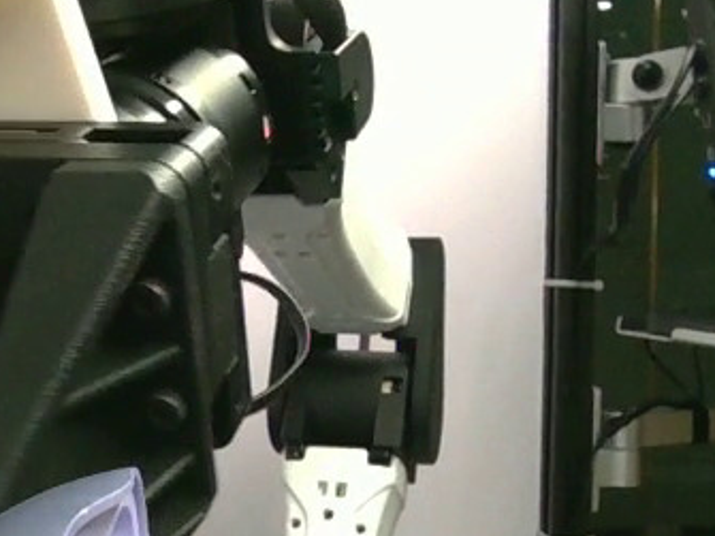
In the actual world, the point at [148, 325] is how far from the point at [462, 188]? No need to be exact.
It's about 609 millimetres.
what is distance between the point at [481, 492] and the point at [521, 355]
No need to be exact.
Somewhere around 113 millimetres.
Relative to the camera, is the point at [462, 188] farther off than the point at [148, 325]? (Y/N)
Y
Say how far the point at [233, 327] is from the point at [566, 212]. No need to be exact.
That's roughly 593 millimetres.
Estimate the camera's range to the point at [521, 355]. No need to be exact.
Close to 753 millimetres.
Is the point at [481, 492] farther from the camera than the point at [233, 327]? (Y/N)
Y
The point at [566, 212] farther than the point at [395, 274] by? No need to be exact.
The point at [566, 212] sits 268 millimetres further back.
